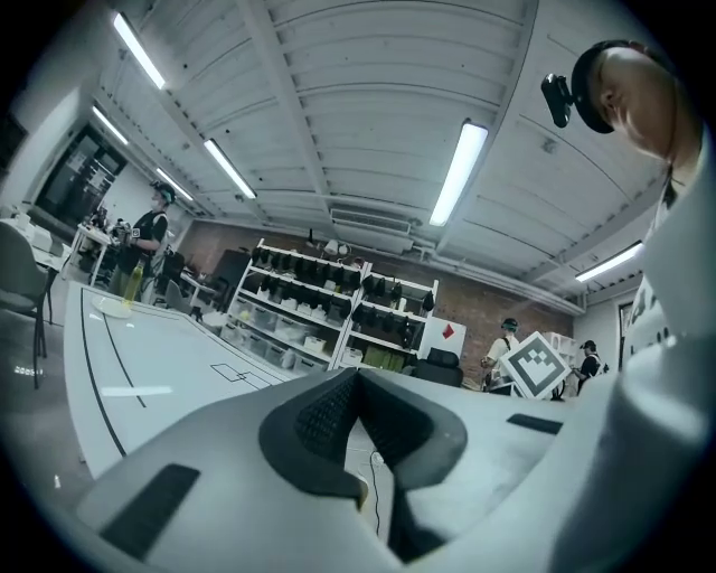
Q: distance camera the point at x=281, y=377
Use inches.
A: That's 21.4 inches.
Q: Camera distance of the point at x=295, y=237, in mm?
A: Roughly 3401 millimetres from the viewpoint.
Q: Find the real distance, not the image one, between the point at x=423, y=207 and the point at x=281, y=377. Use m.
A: 2.541 metres
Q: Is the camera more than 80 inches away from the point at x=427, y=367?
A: nope
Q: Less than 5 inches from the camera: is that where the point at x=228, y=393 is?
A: nope
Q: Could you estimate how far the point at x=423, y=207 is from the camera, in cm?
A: Looks like 221.5 centimetres.
